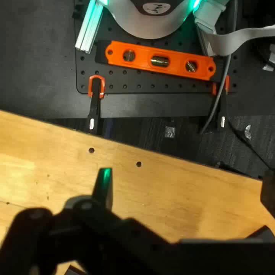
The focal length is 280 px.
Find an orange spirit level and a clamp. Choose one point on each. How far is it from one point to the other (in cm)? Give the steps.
Orange spirit level: pixel (160, 60), depth ≈ 50.0 cm
Clamp: pixel (95, 101), depth ≈ 50.1 cm
Offset in the image plane ≈ 13.7 cm
Depth offset = 50.1 − 50.0 = 0.1 cm
Distance = √(offset in the image plane² + depth offset²) = √(13.7² + 0.1²) = 13.7 cm
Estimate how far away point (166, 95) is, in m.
0.531
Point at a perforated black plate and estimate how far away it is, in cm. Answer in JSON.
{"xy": [119, 81], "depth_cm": 52.0}
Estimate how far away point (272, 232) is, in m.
0.477
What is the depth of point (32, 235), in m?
0.095
